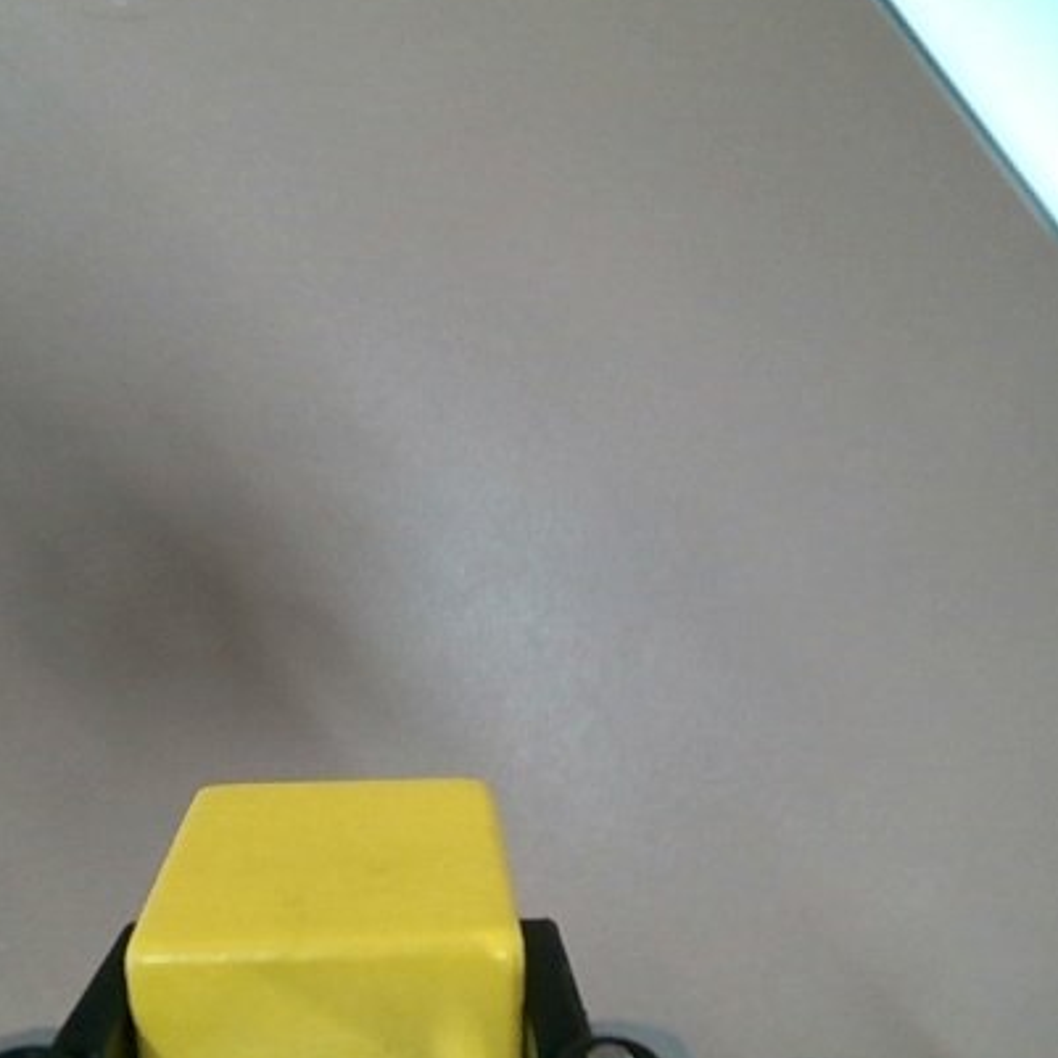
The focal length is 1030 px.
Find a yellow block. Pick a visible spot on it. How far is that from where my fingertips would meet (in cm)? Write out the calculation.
Where the fingertips would meet: at (340, 969), depth ≈ 16.4 cm
Yellow block: at (323, 977), depth ≈ 12.7 cm
Ahead = object depth − fingertip depth = 12.7 − 16.4 = -3.7 cm
Right of the fingertips ≈ 0.0 cm
Down from the fingertips ≈ -1.2 cm
Total distance = √(ahead² + right² + down²) = √((-3.7)² + 0.0² + (-1.2)²) = 3.9 cm
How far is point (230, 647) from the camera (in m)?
0.314
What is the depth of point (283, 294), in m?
0.304
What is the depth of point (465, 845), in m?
0.152
